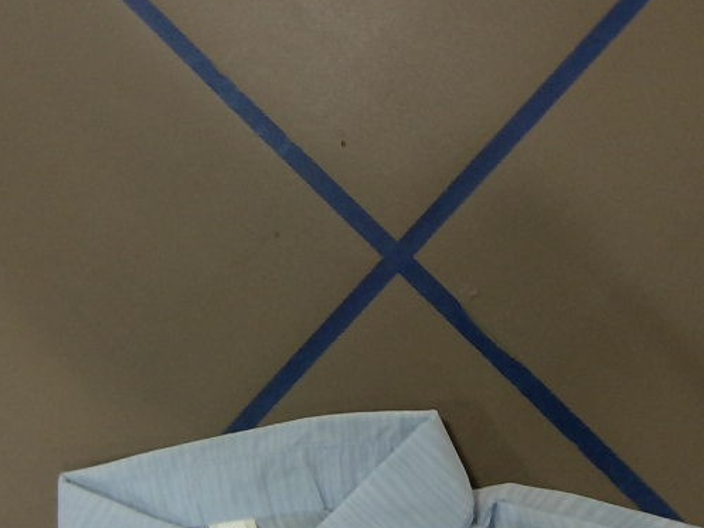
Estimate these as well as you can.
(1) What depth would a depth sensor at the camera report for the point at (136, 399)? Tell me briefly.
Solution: The point at (136, 399) is at a depth of 13.2 inches.
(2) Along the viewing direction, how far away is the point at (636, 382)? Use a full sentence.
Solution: The z-distance from the camera to the point at (636, 382) is 10.8 inches.
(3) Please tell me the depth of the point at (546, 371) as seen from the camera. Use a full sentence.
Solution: From the look of it, the point at (546, 371) is 11.2 inches from the camera.
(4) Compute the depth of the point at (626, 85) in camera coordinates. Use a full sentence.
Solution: In this image, the depth of the point at (626, 85) is roughly 11.2 inches.
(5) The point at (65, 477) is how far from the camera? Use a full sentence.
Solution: The camera is separated from the point at (65, 477) by 13.2 inches.
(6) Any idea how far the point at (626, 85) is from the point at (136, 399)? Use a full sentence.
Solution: The segment joining the point at (626, 85) and the point at (136, 399) has a length of 10.9 inches.
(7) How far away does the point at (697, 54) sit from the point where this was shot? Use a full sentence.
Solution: In this image, the depth of the point at (697, 54) is roughly 10.9 inches.
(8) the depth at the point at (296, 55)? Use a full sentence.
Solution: Along the camera's viewing axis, the point at (296, 55) is 12.9 inches out.
